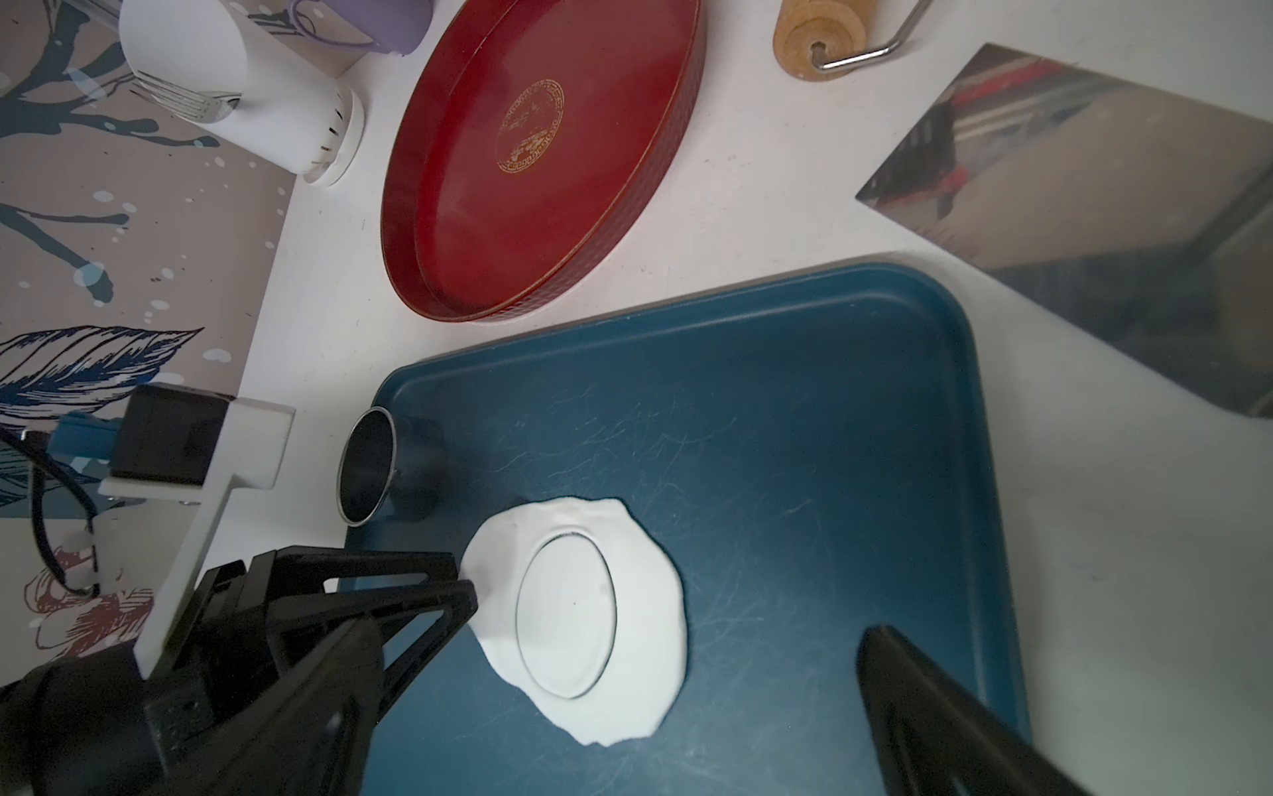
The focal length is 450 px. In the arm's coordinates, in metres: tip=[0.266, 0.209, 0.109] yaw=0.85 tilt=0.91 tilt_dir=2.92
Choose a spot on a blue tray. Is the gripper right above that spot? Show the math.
Blue tray: at (776, 416)
Going straight down, the gripper lands at: (770, 601)
Offset right in the picture ≈ 0.009 m
Offset up in the picture ≈ 0.067 m
Picture right, in the arm's axes = (cos(yaw), sin(yaw)) = (cos(0.85), sin(0.85)) = (0.660, 0.751)
Picture up, in the arm's axes = (-sin(yaw), cos(yaw)) = (-0.751, 0.660)
Move = offset right × picture right + offset up × picture up = 0.009 × (0.660, 0.751) + 0.067 × (-0.751, 0.660) = (-0.044, 0.051) m
New position = tip + move = (0.266, 0.209) + (-0.044, 0.051) = (0.222, 0.260) m
Length of the move = √((-0.044)² + 0.051²) = 0.067 m
Lined up (within 0.02 m)? 0.067 ≥ 0.02, so no
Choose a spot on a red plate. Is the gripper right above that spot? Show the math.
Red plate: at (545, 120)
Going straight down, the gripper lands at: (770, 601)
Offset right in the picture ≈ -0.137 m
Offset up in the picture ≈ 0.291 m
Picture right, in the arm's axes = (cos(yaw), sin(yaw)) = (cos(0.85), sin(0.85)) = (0.660, 0.751)
Picture up, in the arm's axes = (-sin(yaw), cos(yaw)) = (-0.751, 0.660)
Move = offset right × picture right + offset up × picture up = -0.137 × (0.660, 0.751) + 0.291 × (-0.751, 0.660) = (-0.309, 0.089) m
New position = tip + move = (0.266, 0.209) + (-0.309, 0.089) = (-0.043, 0.298) m
Length of the move = √((-0.309)² + 0.089²) = 0.322 m
Lined up (within 0.02 m)? 0.322 ≥ 0.02, so no
